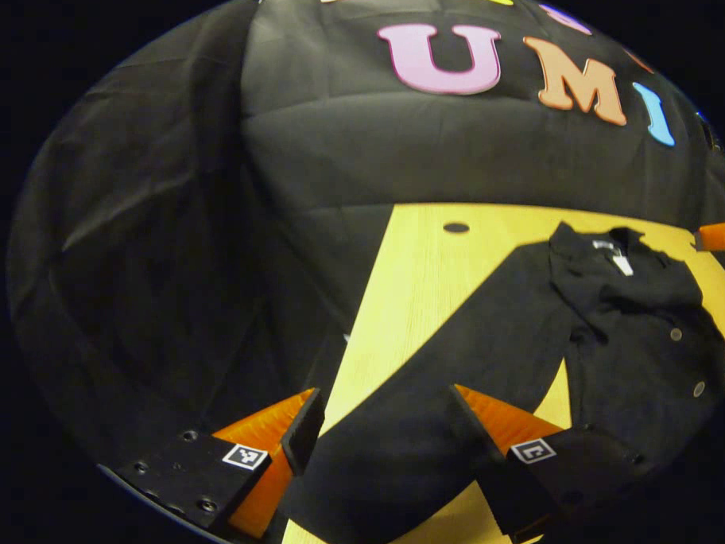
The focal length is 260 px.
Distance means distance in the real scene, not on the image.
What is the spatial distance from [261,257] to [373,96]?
56.1 centimetres

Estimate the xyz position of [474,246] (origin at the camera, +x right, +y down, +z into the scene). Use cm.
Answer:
(18.1, -4.8, 37.9)

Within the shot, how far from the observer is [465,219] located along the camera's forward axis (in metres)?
0.470

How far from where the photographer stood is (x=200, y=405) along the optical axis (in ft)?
1.102

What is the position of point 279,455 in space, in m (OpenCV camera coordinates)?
(-0.034, 0.078, 0.068)

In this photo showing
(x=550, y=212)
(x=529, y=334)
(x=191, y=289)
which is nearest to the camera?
(x=529, y=334)

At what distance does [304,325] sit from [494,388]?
0.649 metres

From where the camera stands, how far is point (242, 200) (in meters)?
0.586

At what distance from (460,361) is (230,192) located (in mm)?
607

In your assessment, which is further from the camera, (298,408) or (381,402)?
(381,402)

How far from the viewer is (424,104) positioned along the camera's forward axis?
17.89 inches

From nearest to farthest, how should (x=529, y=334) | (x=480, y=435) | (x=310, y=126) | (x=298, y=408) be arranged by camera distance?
(x=480, y=435), (x=298, y=408), (x=529, y=334), (x=310, y=126)

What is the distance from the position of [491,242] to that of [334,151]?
0.449 m

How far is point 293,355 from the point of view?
670 mm

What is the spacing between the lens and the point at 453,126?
47.0cm

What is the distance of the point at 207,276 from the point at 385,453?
0.463 meters

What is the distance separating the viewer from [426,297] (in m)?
0.302

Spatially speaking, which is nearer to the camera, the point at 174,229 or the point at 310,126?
the point at 174,229

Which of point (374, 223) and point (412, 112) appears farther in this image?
point (374, 223)

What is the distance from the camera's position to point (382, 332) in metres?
0.266

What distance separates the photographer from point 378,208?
638mm

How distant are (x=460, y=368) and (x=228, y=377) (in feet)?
1.536

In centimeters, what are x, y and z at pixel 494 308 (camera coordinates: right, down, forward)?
(15.5, 4.7, 26.3)
